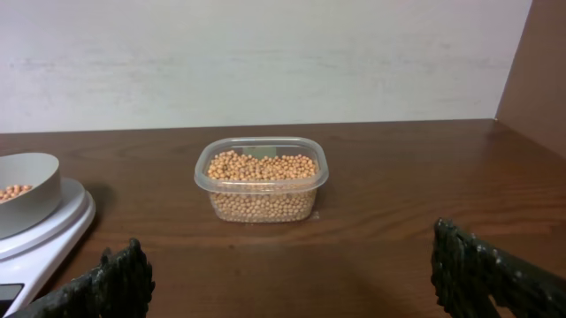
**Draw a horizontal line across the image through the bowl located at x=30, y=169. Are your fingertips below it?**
Yes.

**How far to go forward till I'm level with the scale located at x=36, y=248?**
Approximately 0.16 meters.

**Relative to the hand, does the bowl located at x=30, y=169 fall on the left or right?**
Left.

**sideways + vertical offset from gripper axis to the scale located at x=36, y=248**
Left 0.26 meters, down 0.14 meters.

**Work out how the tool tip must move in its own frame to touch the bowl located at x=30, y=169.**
Left 0.32 meters, down 0.09 meters, forward 0.25 meters.

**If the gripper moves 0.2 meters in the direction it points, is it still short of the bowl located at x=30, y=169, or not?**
Yes.

